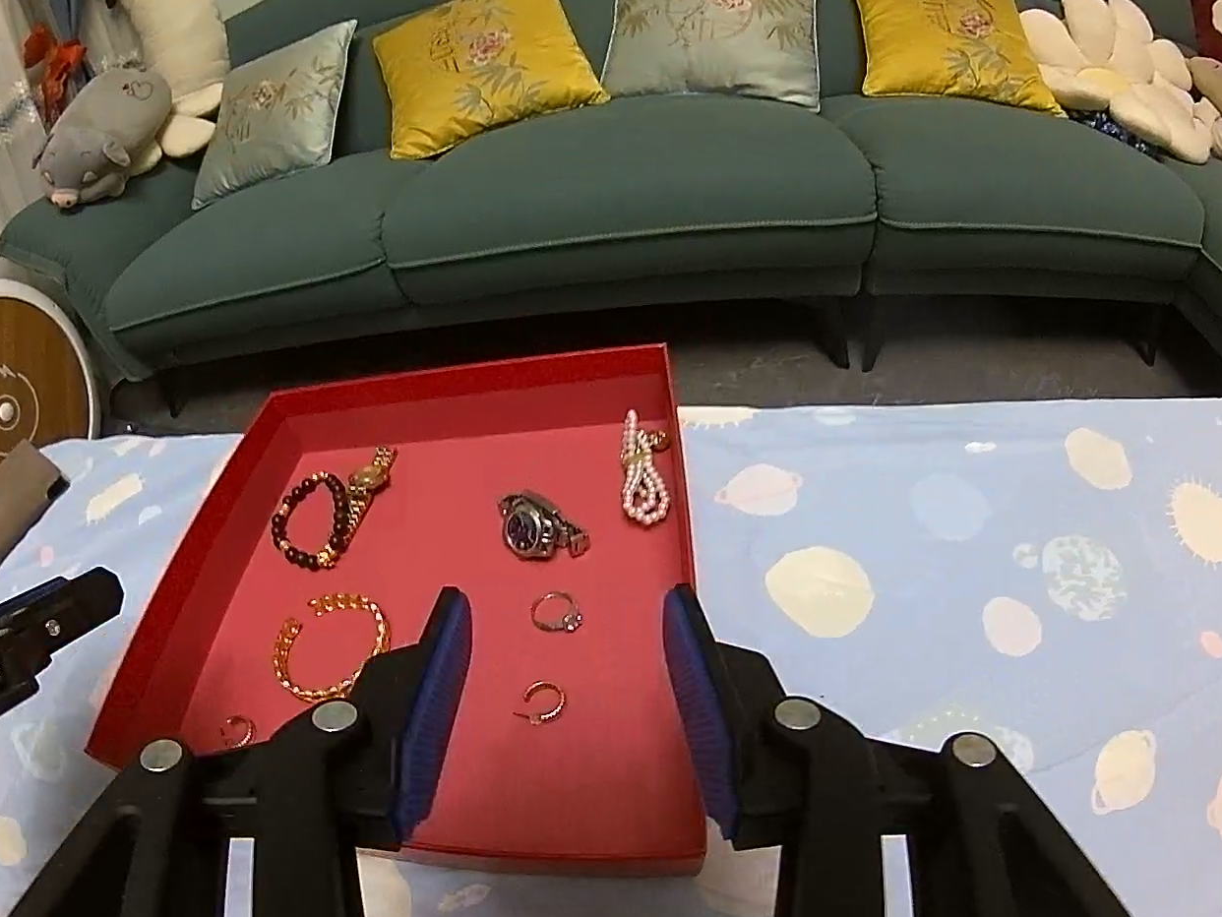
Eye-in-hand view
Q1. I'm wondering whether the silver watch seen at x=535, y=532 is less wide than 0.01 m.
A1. Nope

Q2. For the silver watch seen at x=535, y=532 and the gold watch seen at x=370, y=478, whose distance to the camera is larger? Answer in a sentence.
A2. Of the silver watch seen at x=535, y=532 and the gold watch seen at x=370, y=478, the one sitting further away is the gold watch.

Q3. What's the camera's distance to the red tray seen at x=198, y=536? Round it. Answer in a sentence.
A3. Seen from the camera, the red tray seen at x=198, y=536 lies at a depth of 0.27 m.

